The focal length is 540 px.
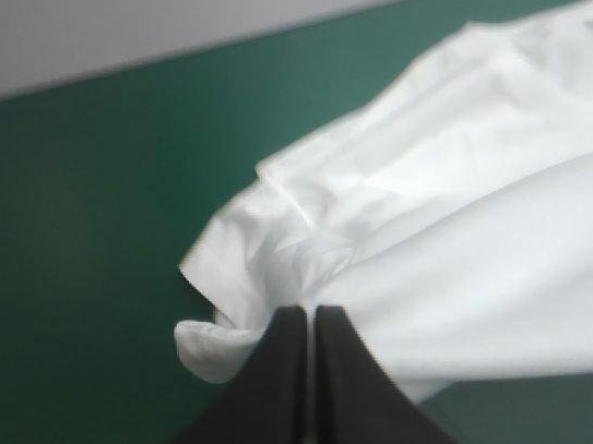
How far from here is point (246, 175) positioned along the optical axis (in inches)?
14.03

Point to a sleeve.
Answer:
(221, 261)

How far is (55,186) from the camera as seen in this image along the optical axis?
367 millimetres

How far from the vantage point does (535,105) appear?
0.34 meters

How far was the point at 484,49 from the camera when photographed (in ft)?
1.19

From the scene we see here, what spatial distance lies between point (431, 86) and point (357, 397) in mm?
312

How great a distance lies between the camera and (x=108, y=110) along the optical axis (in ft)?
1.26

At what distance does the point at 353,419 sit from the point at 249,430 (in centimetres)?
1.4

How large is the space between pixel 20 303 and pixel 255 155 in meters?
0.17

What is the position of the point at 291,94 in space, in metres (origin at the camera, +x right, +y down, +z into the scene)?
(-0.004, -0.090, 0.376)

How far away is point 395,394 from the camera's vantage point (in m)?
0.08

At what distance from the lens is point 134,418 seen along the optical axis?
31.1cm

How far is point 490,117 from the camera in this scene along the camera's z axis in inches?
13.16

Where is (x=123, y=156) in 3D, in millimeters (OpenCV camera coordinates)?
(-117, -45, 370)

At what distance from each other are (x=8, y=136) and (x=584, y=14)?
1.356 ft
